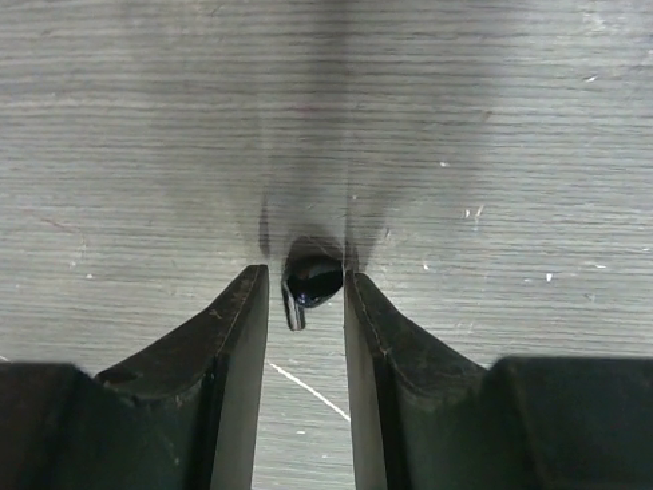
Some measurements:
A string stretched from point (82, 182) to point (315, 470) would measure 7.0 in.
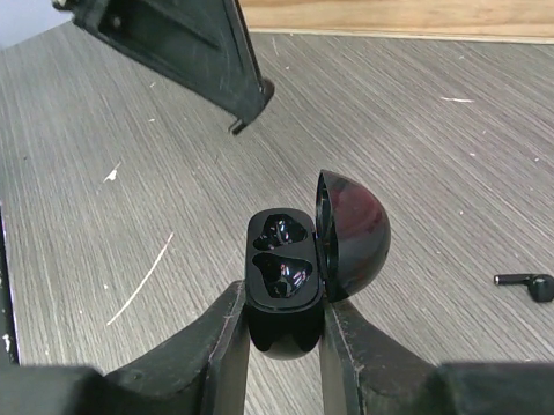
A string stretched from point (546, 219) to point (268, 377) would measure 7.8 in.
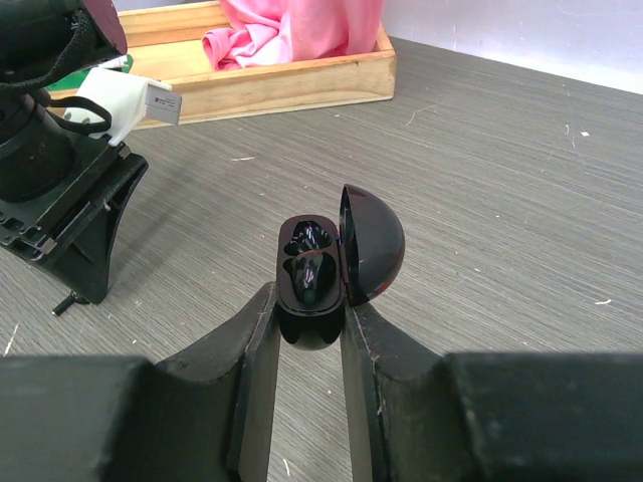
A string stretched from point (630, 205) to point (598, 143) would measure 3.5 in.
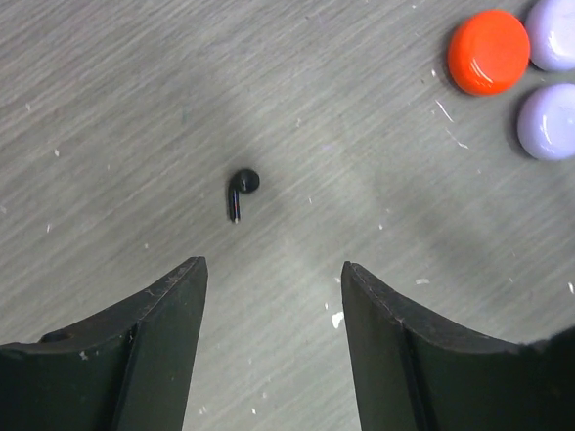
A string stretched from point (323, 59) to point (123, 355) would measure 8.1 in.
